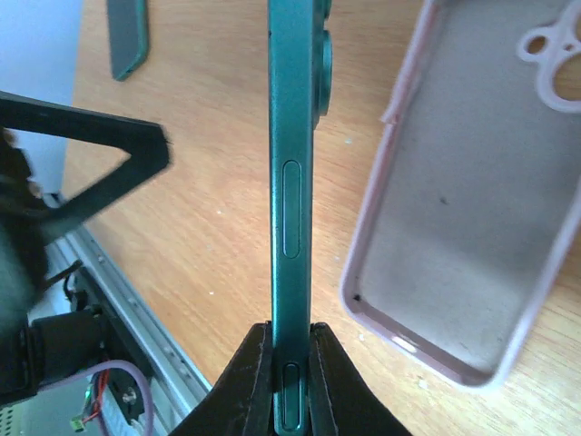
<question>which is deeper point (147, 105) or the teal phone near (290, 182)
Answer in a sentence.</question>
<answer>Of the pair point (147, 105) and the teal phone near (290, 182), the one farther out is point (147, 105).</answer>
